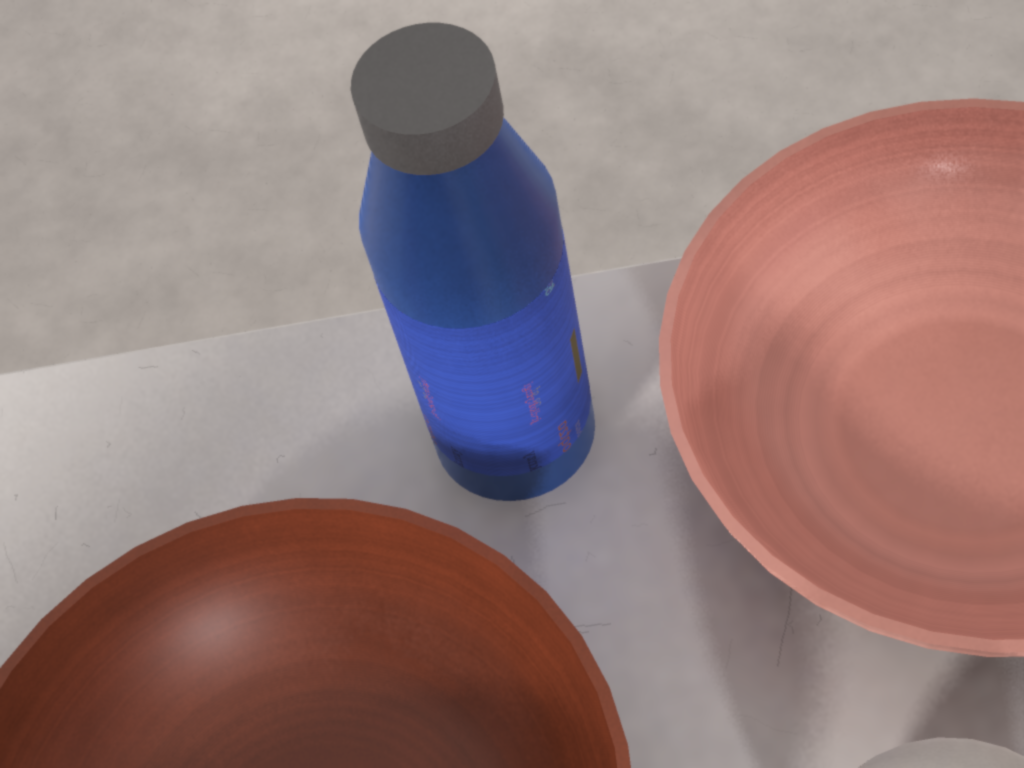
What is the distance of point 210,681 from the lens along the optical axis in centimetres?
41.3

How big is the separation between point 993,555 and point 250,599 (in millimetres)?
190

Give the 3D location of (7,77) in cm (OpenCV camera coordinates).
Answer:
(-49.6, -30.1, 158.8)

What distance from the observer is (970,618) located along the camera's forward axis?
0.393 meters

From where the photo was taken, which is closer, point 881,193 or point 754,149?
point 881,193

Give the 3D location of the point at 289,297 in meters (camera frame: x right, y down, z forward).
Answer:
(-0.194, -0.075, 1.406)

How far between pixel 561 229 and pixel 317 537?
0.099m

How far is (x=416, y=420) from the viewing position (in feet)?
1.510

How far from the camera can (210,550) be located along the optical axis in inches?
15.80

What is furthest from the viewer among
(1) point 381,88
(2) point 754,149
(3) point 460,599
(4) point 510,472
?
(2) point 754,149

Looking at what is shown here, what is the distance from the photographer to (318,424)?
0.464 meters

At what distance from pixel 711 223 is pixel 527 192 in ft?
0.305

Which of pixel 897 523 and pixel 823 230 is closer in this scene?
pixel 897 523

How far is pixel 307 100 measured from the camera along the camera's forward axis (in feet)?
4.991

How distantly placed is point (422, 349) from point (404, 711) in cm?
9.5

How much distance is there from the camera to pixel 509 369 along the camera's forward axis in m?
0.386

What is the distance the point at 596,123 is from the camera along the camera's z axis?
146.2 cm
